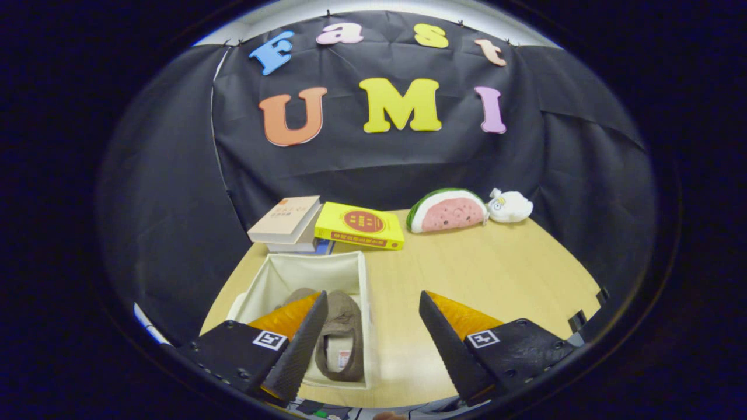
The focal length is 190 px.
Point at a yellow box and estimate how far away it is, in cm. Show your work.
Pixel: (348, 223)
Edge pixels: (318, 218), (403, 234)
Span in pixels = sqrt((403 - 318)^2 + (234 - 218)^2) = 86 px
True span: about 26.0 cm
Depth = focal length * true span / span in pixels = 190 * 26.0 / 86 = 57.4 cm
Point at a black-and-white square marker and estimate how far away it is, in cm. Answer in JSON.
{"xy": [268, 336], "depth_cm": 6.1}
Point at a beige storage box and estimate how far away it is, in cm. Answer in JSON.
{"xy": [330, 273], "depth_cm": 31.4}
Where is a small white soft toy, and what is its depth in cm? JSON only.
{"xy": [509, 207], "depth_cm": 59.8}
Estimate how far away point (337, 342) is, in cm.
25.5
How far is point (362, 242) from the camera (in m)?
0.528
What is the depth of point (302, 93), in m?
0.660
